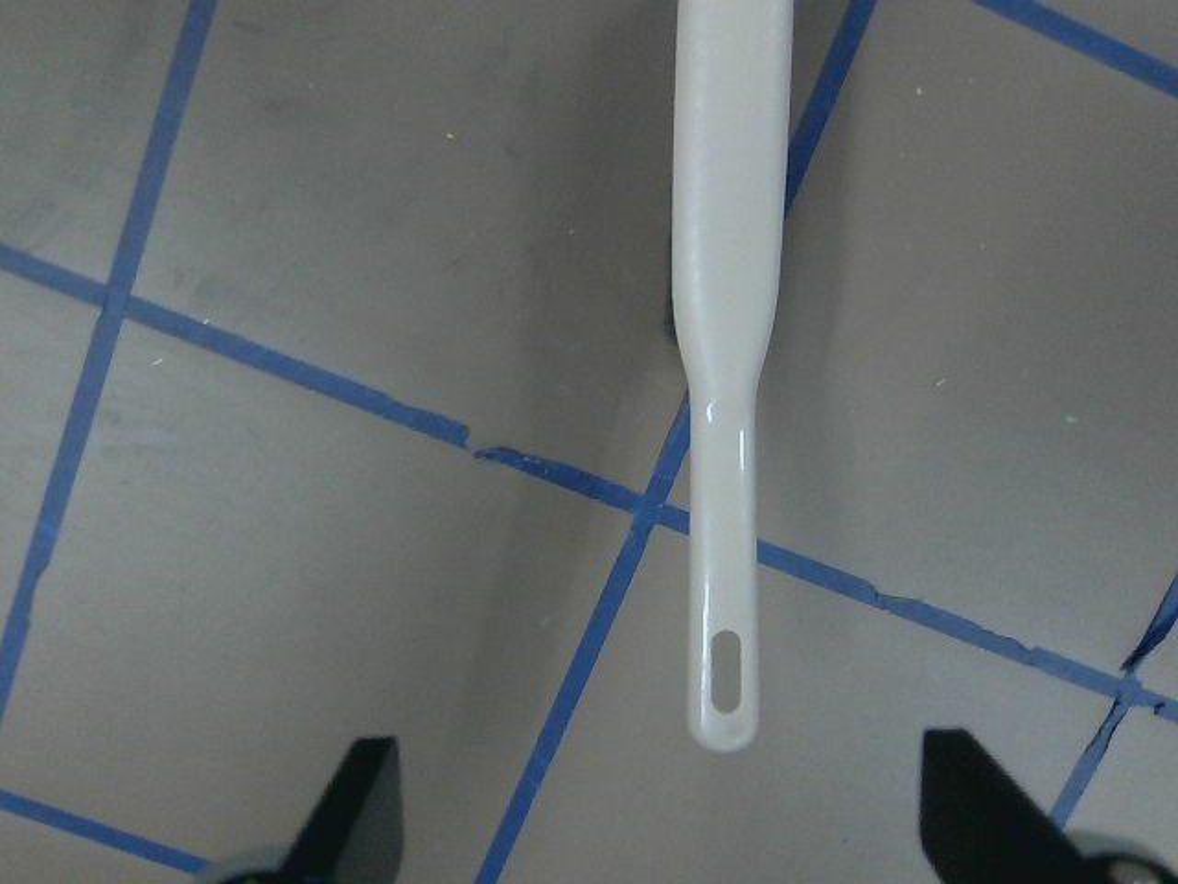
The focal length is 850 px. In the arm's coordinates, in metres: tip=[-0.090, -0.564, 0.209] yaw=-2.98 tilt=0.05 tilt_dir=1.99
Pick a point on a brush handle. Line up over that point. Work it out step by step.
Brush handle: pixel (733, 41)
Where the gripper would land: (616, 508)
Offset right in the picture ≈ 0.040 m
Offset up in the picture ≈ 0.174 m
Picture right, in the arm's axes = (cos(yaw), sin(yaw)) = (cos(-2.98), sin(-2.98)) = (-0.987, -0.161)
Picture up, in the arm's axes = (-sin(yaw), cos(yaw)) = (0.161, -0.987)
Move = offset right * picture right + offset up * picture up = 0.040 * (-0.987, -0.161) + 0.174 * (0.161, -0.987) = (-0.011, -0.178) m
New position = tip + move = (-0.090, -0.564) + (-0.011, -0.178) = (-0.101, -0.742) m
Distance to move = sqrt((-0.011)^2 + (-0.178)^2) = 0.178 m
Lined up already (within 0.02 m)? 0.178 >= 0.02, so no
